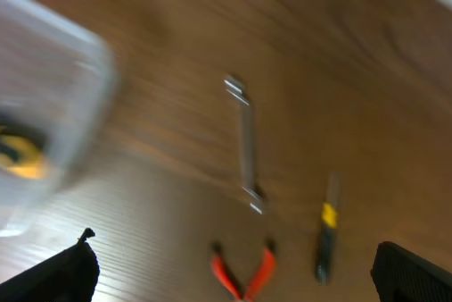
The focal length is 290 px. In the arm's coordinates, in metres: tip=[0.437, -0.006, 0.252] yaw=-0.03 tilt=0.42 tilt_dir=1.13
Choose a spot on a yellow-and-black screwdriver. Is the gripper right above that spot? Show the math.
Yellow-and-black screwdriver: at (10, 146)
Spot straight below the gripper: (195, 177)
Error right in the picture: about -0.197 m
Error up in the picture: about 0.036 m
Picture right, in the arm's axes = (cos(yaw), sin(yaw)) = (cos(-0.03), sin(-0.03)) = (1.000, -0.030)
Picture up, in the arm's axes = (-sin(yaw), cos(yaw)) = (0.030, 1.000)
Move = error right * picture right + error up * picture up = -0.197 * (1.000, -0.030) + 0.036 * (0.030, 1.000) = (-0.196, 0.042) m
Goal = tip + move = (0.437, -0.006) + (-0.196, 0.042) = (0.241, 0.036) m
Length of the move = sqrt((-0.196)^2 + 0.042^2) = 0.200 m
Lined up (within 0.02 m)? 0.200 >= 0.02, so no
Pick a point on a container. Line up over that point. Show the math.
Container: at (32, 70)
Spot straight below the gripper: (195, 177)
Error right in the picture: about -0.180 m
Error up in the picture: about 0.121 m
Picture right, in the arm's axes = (cos(yaw), sin(yaw)) = (cos(-0.03), sin(-0.03)) = (1.000, -0.030)
Picture up, in the arm's axes = (-sin(yaw), cos(yaw)) = (0.030, 1.000)
Move = error right * picture right + error up * picture up = -0.180 * (1.000, -0.030) + 0.121 * (0.030, 1.000) = (-0.176, 0.126) m
Goal = tip + move = (0.437, -0.006) + (-0.176, 0.126) = (0.261, 0.120) m
Length of the move = sqrt((-0.176)^2 + 0.126^2) = 0.216 m
Lined up before the move (within 0.02 m)? 0.216 >= 0.02, so no
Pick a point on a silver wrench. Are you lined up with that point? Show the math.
Silver wrench: at (234, 85)
Spot straight below the gripper: (195, 177)
Error right in the picture: about 0.047 m
Error up in the picture: about 0.112 m
Picture right, in the arm's axes = (cos(yaw), sin(yaw)) = (cos(-0.03), sin(-0.03)) = (1.000, -0.030)
Picture up, in the arm's axes = (-sin(yaw), cos(yaw)) = (0.030, 1.000)
Move = error right * picture right + error up * picture up = 0.047 * (1.000, -0.030) + 0.112 * (0.030, 1.000) = (0.050, 0.111) m
Goal = tip + move = (0.437, -0.006) + (0.050, 0.111) = (0.487, 0.105) m
Length of the move = sqrt(0.050^2 + 0.111^2) = 0.122 m
Lined up (within 0.02 m)? 0.122 >= 0.02, so no
